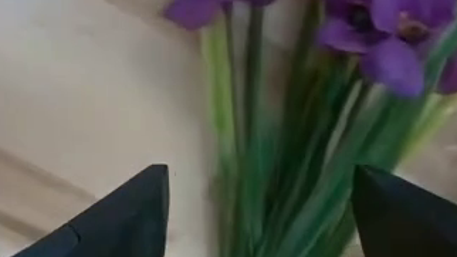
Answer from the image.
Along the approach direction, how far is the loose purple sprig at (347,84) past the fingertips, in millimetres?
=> The loose purple sprig at (347,84): 43 millimetres.
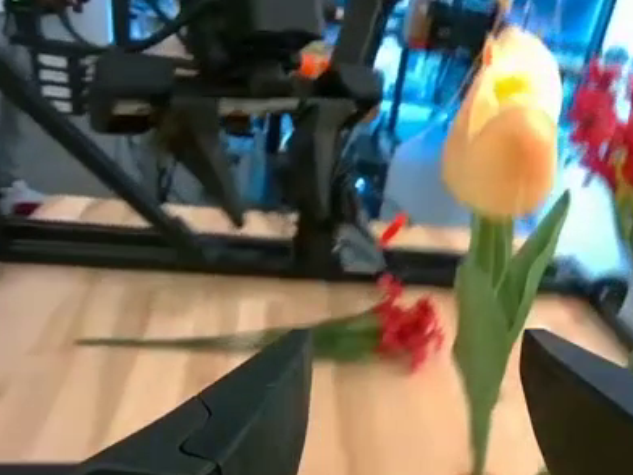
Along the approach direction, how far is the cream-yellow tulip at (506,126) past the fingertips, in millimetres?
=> The cream-yellow tulip at (506,126): 39 millimetres.
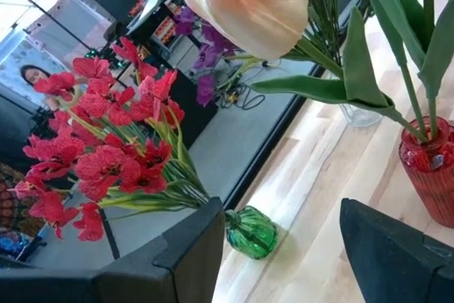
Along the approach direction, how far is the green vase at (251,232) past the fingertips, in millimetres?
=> The green vase at (251,232): 253 millimetres.
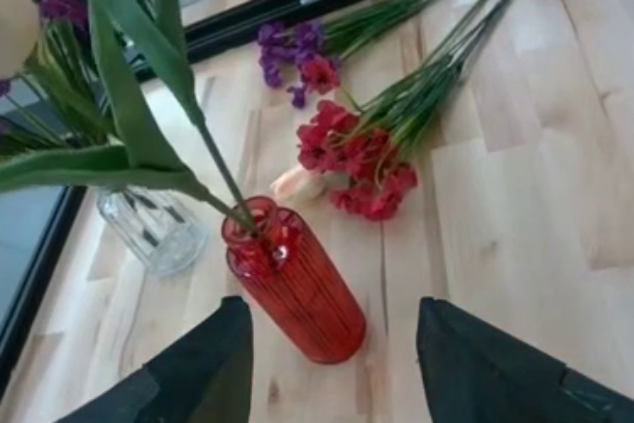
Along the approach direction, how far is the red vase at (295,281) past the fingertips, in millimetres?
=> The red vase at (295,281): 188 millimetres.
